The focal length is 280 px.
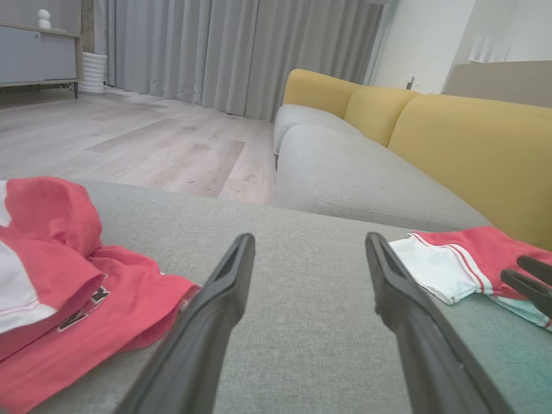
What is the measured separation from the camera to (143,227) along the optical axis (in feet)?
1.027

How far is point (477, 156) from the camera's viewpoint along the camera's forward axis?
871mm

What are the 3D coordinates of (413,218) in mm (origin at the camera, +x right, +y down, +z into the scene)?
(322, 26, 625)

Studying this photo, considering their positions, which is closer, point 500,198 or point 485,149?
point 500,198

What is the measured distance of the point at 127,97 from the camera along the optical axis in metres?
3.059

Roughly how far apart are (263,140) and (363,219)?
6.723ft

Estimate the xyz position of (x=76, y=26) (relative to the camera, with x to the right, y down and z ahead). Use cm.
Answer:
(-181.4, -164.8, 273.6)

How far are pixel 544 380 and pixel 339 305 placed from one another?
184 millimetres

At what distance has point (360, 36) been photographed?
320.9 cm

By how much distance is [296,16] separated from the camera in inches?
123.87

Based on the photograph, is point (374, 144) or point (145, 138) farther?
point (145, 138)

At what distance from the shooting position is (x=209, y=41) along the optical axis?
10.698ft

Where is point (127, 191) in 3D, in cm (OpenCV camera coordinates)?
(-20.0, -2.0, 40.5)

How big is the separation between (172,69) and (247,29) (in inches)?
38.08

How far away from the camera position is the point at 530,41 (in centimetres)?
134.7

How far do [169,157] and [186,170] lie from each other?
0.677 ft

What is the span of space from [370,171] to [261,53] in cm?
302.9

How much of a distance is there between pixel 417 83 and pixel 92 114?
238.4cm

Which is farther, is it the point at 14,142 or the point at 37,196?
the point at 14,142

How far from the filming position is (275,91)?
345.3cm

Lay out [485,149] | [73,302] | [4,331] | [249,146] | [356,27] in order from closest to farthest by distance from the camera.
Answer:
[4,331]
[73,302]
[485,149]
[249,146]
[356,27]

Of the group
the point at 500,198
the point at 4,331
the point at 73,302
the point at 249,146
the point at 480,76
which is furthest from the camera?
the point at 249,146

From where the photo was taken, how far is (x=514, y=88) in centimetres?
112.8
